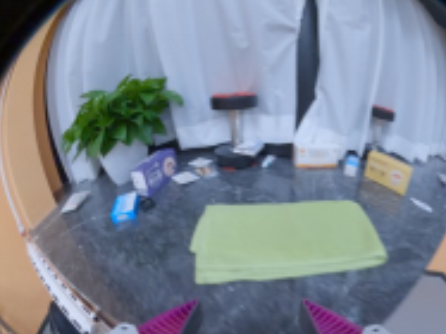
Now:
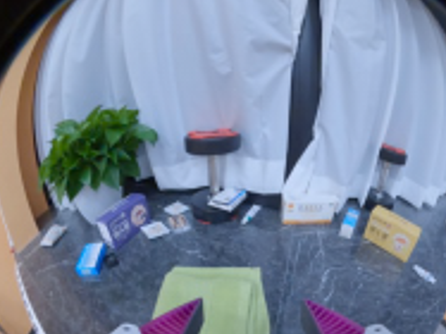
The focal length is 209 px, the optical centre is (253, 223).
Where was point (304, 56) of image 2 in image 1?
[305, 34]
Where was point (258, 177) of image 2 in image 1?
[272, 131]
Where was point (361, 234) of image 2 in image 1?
[362, 174]
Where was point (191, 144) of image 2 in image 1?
[218, 102]
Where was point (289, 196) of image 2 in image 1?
[300, 144]
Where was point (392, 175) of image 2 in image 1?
[384, 131]
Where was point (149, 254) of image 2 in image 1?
[184, 194]
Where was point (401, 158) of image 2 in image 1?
[391, 115]
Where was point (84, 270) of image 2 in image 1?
[121, 215]
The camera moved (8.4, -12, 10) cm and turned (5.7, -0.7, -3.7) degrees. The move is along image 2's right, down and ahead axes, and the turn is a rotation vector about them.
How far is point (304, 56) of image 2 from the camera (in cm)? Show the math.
In image 1: (305, 34)
Lens distortion: too large to triangulate
Estimated depth ≈ 43.2 cm
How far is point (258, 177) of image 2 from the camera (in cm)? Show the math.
In image 1: (272, 131)
Lens distortion: too large to triangulate
Estimated depth ≈ 64.8 cm
